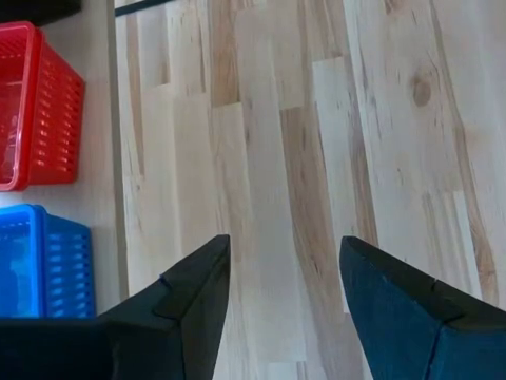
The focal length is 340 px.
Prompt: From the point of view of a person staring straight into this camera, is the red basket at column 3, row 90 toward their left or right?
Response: Right.

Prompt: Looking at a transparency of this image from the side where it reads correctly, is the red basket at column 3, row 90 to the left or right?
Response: Left.

